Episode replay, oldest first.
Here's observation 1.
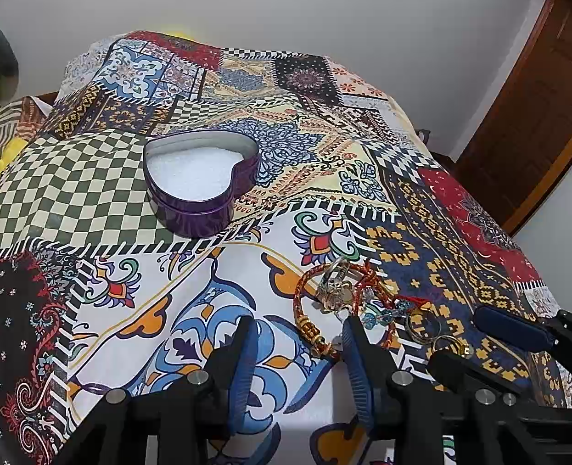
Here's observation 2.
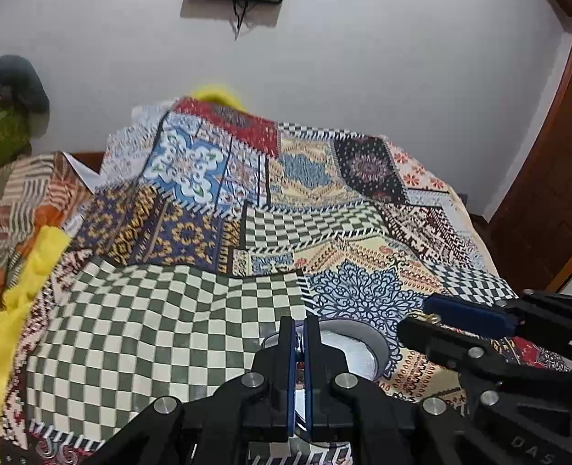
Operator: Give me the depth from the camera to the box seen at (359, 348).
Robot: 20.7 cm
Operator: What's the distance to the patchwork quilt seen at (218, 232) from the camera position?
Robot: 37.1 cm
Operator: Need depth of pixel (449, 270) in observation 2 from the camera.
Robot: 35.4 cm
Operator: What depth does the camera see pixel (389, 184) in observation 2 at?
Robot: 60.9 cm
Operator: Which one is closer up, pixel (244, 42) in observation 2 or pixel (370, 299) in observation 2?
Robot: pixel (370, 299) in observation 2
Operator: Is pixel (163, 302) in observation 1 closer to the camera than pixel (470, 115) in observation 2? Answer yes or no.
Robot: yes
